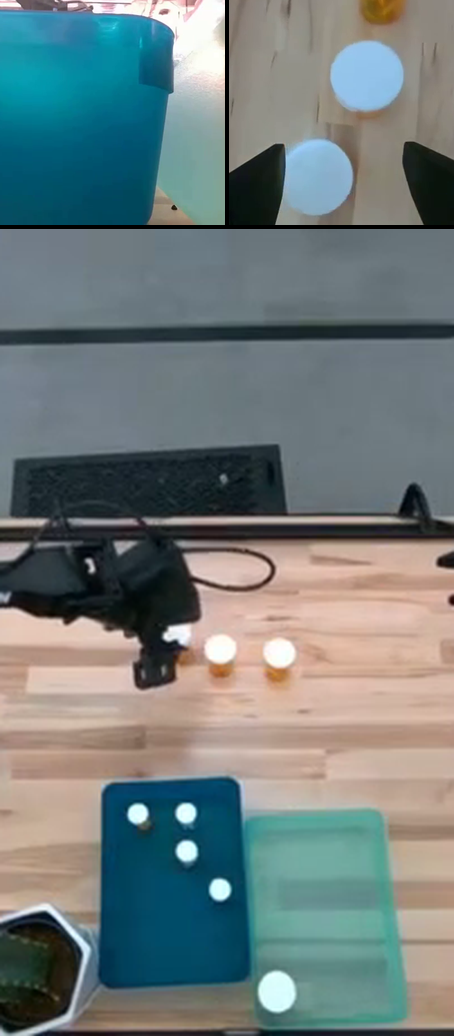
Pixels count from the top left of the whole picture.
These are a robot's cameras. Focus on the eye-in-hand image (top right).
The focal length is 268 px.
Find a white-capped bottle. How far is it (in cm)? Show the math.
Pixel: (317, 176)
Opposite edges: (318, 138), (318, 215)
Apparent span = 215 - 138 = 77 px
Actual span ≈ 4.4 cm
Depth = focal length × actual span / apparent span = 268 × 4.4 / 77 = 15.3 cm
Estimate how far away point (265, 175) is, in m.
0.080
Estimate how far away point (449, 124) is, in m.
0.214
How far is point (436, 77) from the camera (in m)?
0.222
